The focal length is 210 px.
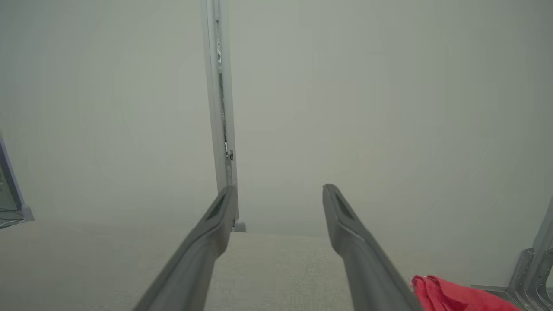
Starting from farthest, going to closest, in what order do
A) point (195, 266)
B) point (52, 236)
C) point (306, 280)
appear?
point (52, 236) → point (306, 280) → point (195, 266)

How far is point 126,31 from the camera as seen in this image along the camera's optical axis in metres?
0.63

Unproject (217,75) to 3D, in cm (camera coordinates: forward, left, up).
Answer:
(63.8, 17.2, 23.6)

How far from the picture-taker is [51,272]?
345 mm

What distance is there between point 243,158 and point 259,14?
1.366 ft

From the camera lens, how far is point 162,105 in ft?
2.21

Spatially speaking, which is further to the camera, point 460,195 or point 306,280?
point 460,195

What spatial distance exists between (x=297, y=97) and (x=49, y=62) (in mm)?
841

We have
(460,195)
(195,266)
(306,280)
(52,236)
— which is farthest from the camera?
(460,195)

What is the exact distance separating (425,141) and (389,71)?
8.46 inches

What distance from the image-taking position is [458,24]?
0.50 metres

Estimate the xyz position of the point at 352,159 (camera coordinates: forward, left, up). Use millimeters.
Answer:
(631, -227, -16)

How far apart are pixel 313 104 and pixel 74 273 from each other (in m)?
0.63

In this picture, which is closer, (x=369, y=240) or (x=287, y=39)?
(x=369, y=240)

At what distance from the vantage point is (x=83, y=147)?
74.4 cm

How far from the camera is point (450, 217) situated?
619 mm

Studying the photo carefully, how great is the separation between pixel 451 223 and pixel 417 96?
398 millimetres

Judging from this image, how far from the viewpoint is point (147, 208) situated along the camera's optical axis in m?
0.78

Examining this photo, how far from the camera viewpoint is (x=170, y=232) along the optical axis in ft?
1.60

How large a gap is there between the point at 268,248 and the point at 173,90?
0.54 metres

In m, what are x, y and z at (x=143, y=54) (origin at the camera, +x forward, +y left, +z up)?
(0.639, 0.401, 0.305)

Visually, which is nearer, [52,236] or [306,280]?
[306,280]

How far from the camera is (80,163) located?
76.3cm
